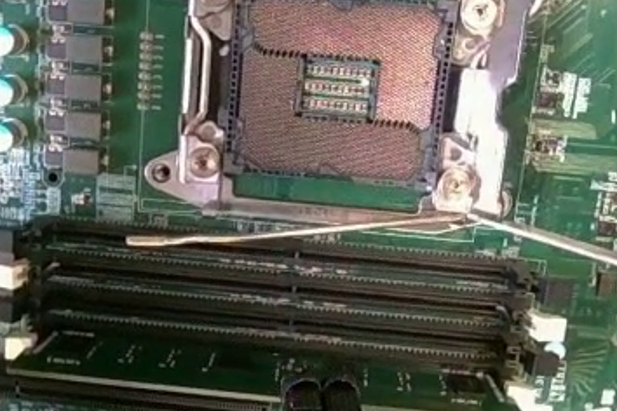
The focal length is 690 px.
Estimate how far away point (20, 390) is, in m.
0.202
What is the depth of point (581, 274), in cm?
19.4
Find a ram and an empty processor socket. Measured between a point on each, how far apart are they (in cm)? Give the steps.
Ram: pixel (239, 370), depth ≈ 18.8 cm
Empty processor socket: pixel (333, 87), depth ≈ 18.7 cm
Difference in the image plane ≈ 8.1 cm
Depth difference = 18.8 - 18.7 = 0.1 cm
Distance = √(difference in the image plane² + depth difference²) = √(8.1² + 0.1²) = 8.1 cm
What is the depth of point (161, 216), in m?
0.198
